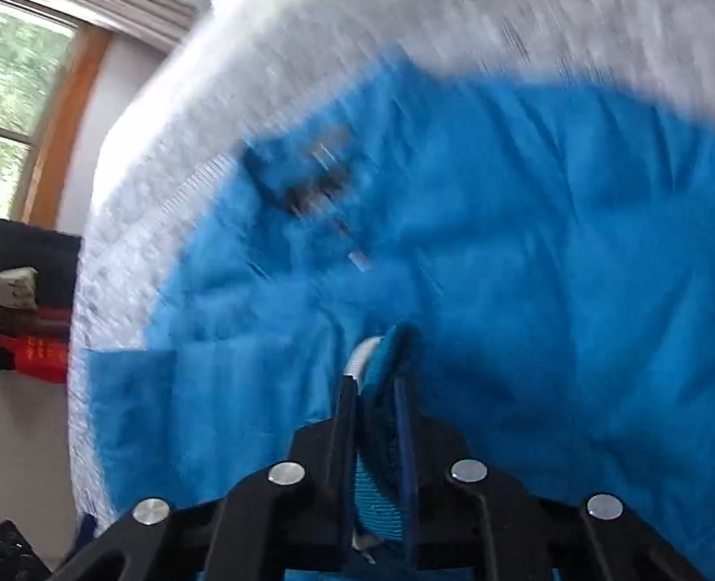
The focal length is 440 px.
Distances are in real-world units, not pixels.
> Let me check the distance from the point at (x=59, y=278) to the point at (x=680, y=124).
1.495m
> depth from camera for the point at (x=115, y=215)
0.631m
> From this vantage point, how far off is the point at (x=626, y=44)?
0.158m
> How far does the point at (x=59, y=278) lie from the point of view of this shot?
1.172m
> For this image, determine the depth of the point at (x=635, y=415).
0.130m
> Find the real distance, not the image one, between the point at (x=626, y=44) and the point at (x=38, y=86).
2.172m
